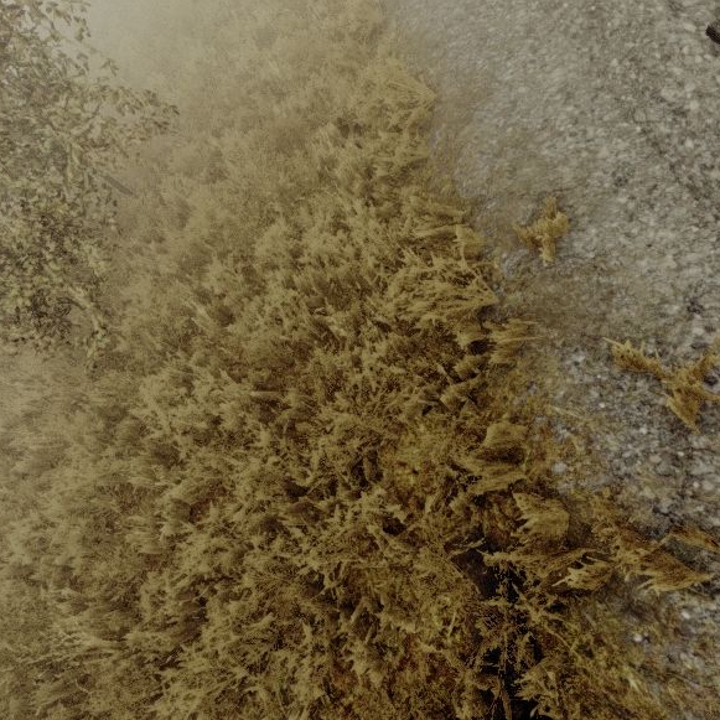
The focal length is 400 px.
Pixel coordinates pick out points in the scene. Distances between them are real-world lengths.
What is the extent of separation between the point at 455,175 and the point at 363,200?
3.07 ft

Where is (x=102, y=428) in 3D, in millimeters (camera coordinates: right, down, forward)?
(-2693, 708, 4064)

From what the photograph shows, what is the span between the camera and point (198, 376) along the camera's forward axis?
3787 mm

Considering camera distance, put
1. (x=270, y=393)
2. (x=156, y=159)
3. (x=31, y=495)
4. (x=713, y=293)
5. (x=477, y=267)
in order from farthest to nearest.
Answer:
(x=156, y=159) → (x=31, y=495) → (x=270, y=393) → (x=477, y=267) → (x=713, y=293)

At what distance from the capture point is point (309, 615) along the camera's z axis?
268cm

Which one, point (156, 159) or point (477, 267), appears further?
point (156, 159)

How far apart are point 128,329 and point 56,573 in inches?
95.1

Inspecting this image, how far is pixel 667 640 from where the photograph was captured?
1879mm

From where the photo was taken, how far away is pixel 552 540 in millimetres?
2299

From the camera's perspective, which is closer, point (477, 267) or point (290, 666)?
point (290, 666)

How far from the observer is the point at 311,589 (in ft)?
9.08

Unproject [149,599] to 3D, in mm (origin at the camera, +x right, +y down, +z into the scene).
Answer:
(-1662, 1880, 3093)

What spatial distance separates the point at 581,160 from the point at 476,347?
1.51 m

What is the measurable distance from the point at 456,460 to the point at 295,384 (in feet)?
5.57

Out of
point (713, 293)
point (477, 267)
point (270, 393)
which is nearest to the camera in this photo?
point (713, 293)

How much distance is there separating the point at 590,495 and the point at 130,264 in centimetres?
541

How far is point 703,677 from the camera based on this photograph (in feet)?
5.83

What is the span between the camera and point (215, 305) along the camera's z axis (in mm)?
4201

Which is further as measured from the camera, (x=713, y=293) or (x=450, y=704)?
(x=450, y=704)

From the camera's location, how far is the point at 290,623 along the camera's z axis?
103 inches

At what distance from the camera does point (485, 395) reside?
9.69 ft

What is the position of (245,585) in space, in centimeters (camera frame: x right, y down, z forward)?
(-76, 149, 261)

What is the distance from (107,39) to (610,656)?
1296cm
